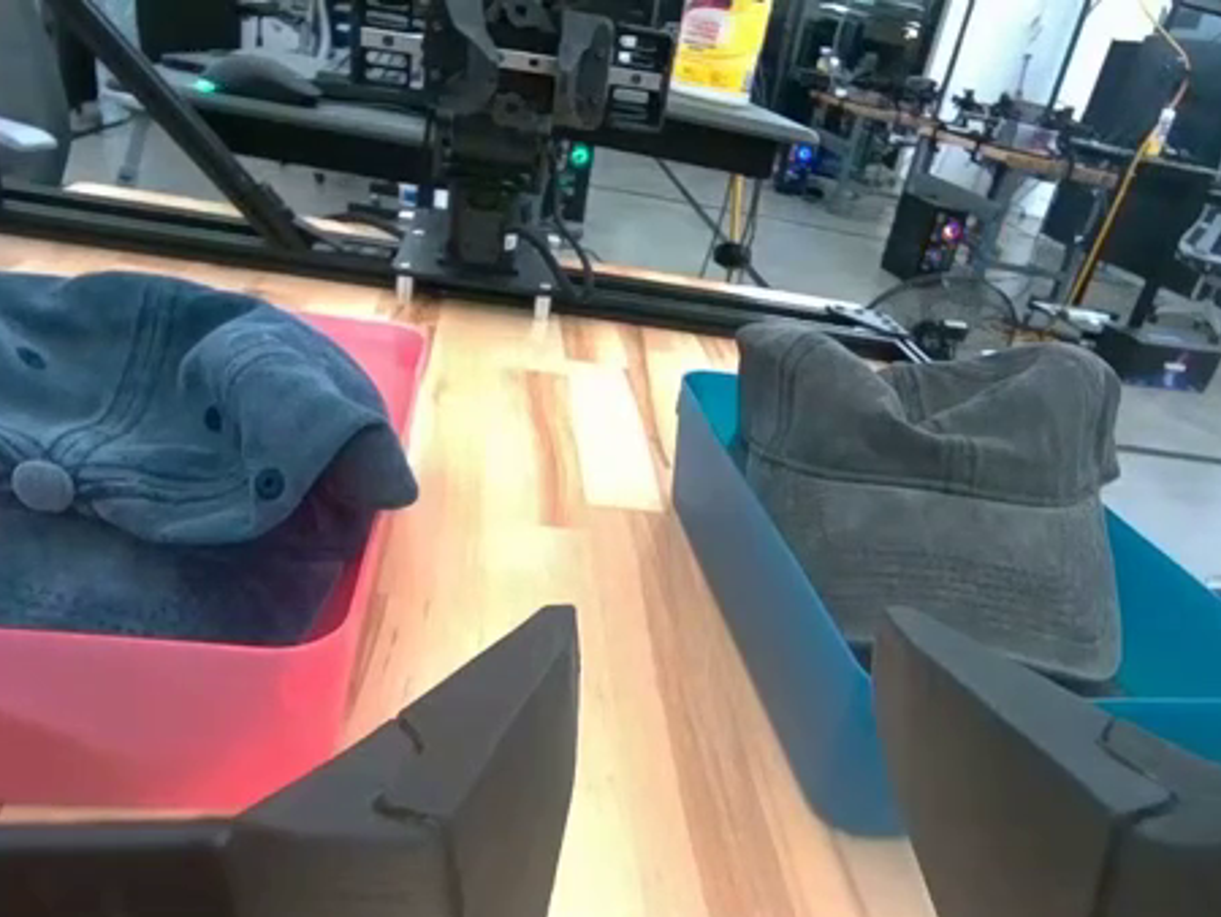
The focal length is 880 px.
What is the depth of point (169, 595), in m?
0.278
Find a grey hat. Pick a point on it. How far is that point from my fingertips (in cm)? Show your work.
Where the fingertips would meet: at (739, 641), depth ≈ 10.9 cm
Grey hat: at (926, 470), depth ≈ 34.8 cm
Ahead = object depth − fingertip depth = 34.8 − 10.9 = 23.9 cm
Right of the fingertips ≈ 9.7 cm
Down from the fingertips ≈ -2.7 cm
Distance = √(ahead² + right² + down²) = √(23.9² + 9.7² + (-2.7)²) = 25.9 cm
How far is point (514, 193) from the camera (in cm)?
68.0
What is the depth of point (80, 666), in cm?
21.3
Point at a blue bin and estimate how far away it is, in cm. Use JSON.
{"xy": [1206, 674], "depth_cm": 33.8}
